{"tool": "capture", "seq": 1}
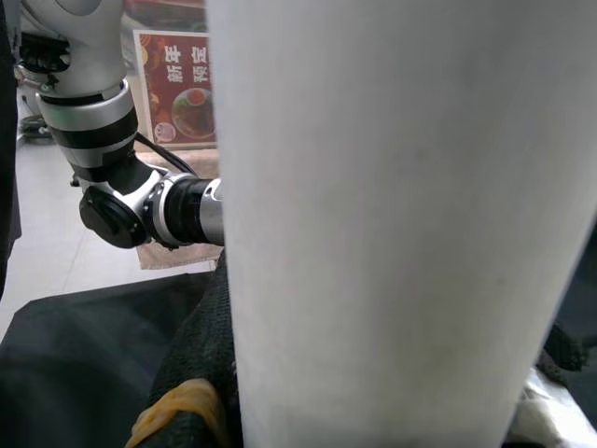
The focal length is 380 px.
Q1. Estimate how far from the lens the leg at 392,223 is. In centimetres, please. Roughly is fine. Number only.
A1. 4

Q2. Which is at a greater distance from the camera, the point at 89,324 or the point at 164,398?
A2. point at 89,324

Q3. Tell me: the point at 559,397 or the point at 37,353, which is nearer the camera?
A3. point at 559,397

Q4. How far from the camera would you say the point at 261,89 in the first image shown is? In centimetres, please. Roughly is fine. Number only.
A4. 4

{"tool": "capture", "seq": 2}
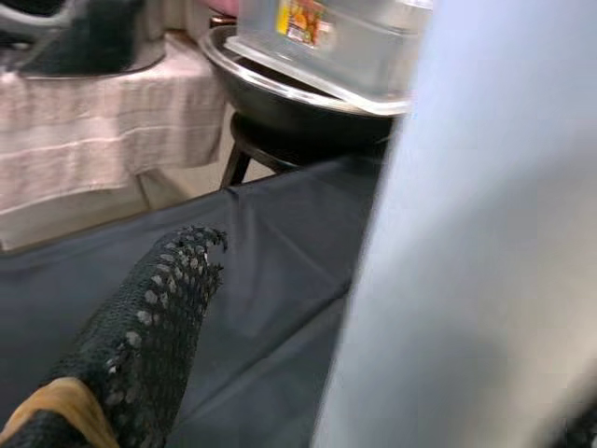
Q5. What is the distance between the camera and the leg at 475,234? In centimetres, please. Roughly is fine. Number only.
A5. 6

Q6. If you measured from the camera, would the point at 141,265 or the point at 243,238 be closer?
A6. point at 141,265

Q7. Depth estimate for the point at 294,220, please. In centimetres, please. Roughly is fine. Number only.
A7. 41

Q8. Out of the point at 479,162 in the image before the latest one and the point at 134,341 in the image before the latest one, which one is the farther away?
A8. point at 134,341 in the image before the latest one

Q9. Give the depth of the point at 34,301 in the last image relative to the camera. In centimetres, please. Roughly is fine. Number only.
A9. 27

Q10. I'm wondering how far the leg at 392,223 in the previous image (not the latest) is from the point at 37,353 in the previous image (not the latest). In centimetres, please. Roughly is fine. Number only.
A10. 35

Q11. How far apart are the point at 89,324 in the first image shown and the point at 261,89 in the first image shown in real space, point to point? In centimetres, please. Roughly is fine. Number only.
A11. 35

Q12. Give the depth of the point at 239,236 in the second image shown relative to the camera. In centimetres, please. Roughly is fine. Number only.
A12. 37

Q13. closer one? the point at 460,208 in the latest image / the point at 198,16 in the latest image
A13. point at 460,208 in the latest image

